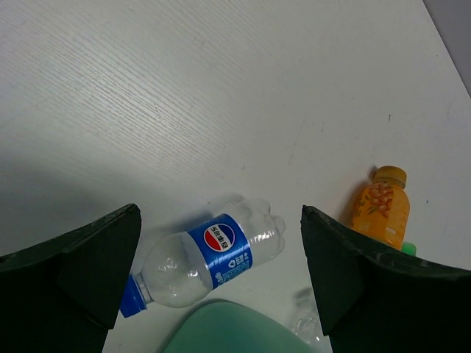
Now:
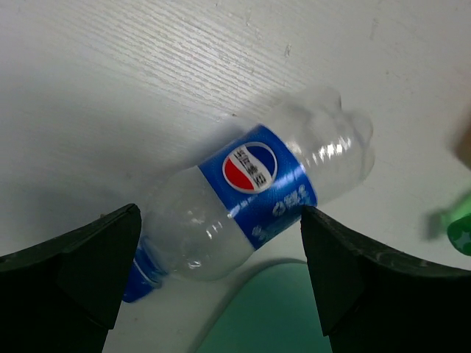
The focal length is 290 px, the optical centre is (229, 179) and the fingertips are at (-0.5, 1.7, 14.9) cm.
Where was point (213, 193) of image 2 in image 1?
[197, 248]
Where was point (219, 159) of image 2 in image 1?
[201, 230]
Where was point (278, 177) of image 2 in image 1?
[234, 245]
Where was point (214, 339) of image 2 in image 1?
out of view
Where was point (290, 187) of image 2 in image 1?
[240, 252]
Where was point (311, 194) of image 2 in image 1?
[250, 259]
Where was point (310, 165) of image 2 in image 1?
[252, 242]
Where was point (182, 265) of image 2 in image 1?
[165, 294]
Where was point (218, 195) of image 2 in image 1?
[200, 249]
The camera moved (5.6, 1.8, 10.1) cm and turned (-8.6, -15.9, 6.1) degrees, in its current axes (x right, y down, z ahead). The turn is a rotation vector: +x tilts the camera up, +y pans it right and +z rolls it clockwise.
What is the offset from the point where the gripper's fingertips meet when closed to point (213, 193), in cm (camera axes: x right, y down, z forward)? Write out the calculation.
In image 1: (197, 248)
Lens distortion: small
With the camera's turn undone = (197, 248) rotated by (8.6, 15.9, -6.1) degrees = (283, 202)
Shift in x = 283 - 213 = 70 px
Pixels from centre = 283 - 229 = 54 px
Depth = (focal length × move right - pixels from centre × move ahead) / shift = (290 × 5.6 - 54 × 10.1) / 70 = (1624 - 545.4) / 70 = 1078.6 / 70 = 15.4 cm
Right of the camera = (x - centre x) × depth / focal length = (213 - 229) × 15.4 / 290 = -0.8 cm
Down from the camera = (y - centre y) × depth / focal length = (193 - 179) × 15.4 / 290 = 0.7 cm
From the fingertips = (right, down, depth) - fingertips = (-0.8, 0.7, 15.4) - (-0.5, 1.7, 14.9) = (-0.3, -1.0, 0.5) cm
Between the fingers? maybe
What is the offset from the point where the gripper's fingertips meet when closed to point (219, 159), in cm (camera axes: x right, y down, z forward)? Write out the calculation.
In image 1: (201, 230)
Lens distortion: small
With the camera's turn undone = (201, 230) rotated by (8.6, 15.9, -6.1) degrees = (285, 185)
Shift in x = 285 - 219 = 66 px
Pixels from centre = 285 - 229 = 56 px
Depth = (focal length × move right - pixels from centre × move ahead) / shift = (290 × 5.6 - 56 × 10.1) / 66 = (1624 - 565.6) / 66 = 1058.4 / 66 = 16.0 cm
Right of the camera = (x - centre x) × depth / focal length = (219 - 229) × 16.0 / 290 = -0.6 cm
Down from the camera = (y - centre y) × depth / focal length = (159 - 179) × 16.0 / 290 = -1.1 cm
From the fingertips = (right, down, depth) - fingertips = (-0.6, -1.1, 16.0) - (-0.5, 1.7, 14.9) = (-0.1, -2.8, 1.1) cm
Between the fingers? no
